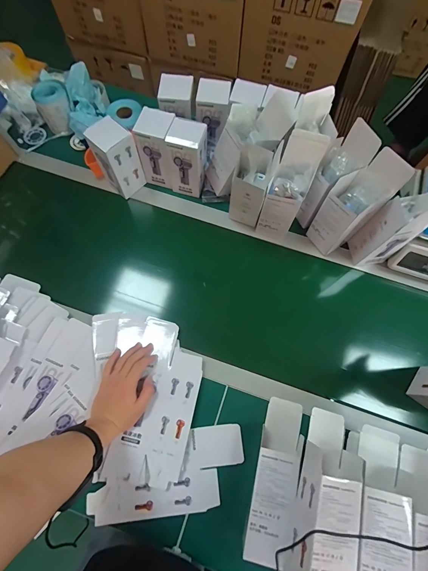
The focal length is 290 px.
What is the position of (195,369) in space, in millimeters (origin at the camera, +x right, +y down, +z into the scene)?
(-38, 172, 592)

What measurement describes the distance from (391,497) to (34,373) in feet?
2.124

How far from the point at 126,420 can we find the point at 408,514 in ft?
1.526

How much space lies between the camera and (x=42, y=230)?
889mm

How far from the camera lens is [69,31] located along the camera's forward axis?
122.0cm

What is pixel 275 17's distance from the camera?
95.0 cm

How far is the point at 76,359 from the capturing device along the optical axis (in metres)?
0.591

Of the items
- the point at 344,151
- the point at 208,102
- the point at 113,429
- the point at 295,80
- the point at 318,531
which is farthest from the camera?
the point at 295,80

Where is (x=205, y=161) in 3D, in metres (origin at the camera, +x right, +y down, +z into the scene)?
(-0.021, -0.303, 0.708)

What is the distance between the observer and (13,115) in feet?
2.493

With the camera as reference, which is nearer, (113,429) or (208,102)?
(113,429)

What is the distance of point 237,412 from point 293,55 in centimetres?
120.4

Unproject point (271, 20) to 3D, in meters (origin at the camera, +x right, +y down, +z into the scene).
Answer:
(0.190, -0.878, 0.961)

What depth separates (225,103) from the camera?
636 mm

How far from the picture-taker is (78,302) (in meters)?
1.014

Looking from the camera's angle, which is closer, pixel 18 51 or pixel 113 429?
pixel 113 429

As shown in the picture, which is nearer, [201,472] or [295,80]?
[201,472]

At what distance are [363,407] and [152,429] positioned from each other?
0.438m

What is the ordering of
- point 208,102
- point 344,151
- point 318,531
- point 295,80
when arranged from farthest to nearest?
point 295,80, point 208,102, point 344,151, point 318,531

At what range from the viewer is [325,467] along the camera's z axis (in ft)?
1.575

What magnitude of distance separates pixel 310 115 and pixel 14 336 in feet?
2.377

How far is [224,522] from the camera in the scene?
1.712 ft

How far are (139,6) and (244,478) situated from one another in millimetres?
1465
